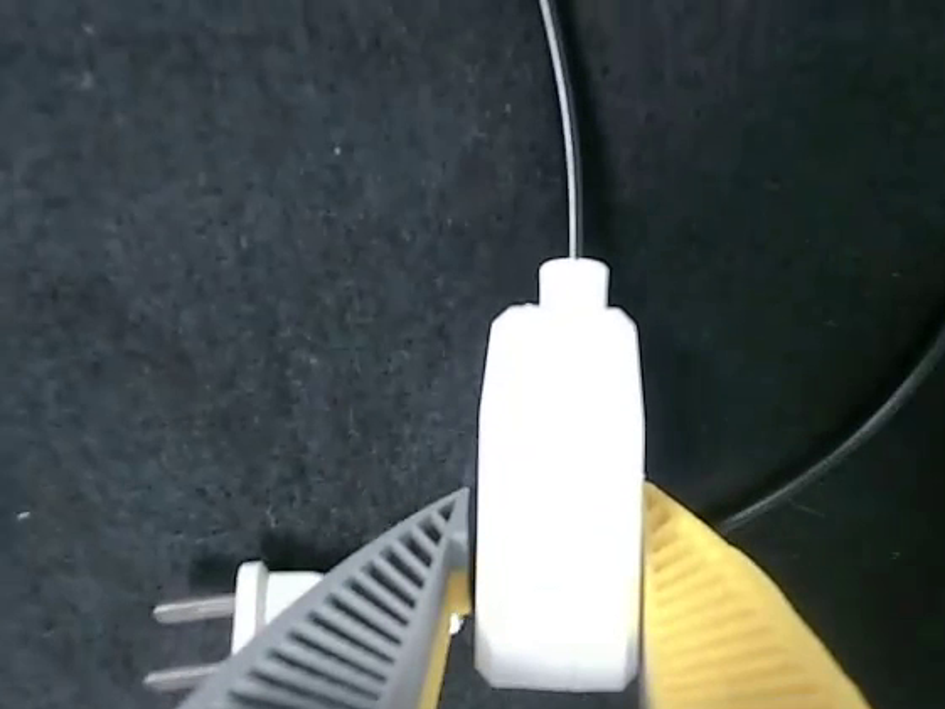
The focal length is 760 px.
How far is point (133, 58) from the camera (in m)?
0.12
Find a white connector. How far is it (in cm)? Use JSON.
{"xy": [556, 423], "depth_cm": 10.4}
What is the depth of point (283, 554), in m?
0.14
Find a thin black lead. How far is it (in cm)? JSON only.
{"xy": [571, 137], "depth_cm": 11.9}
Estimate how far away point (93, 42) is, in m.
0.12
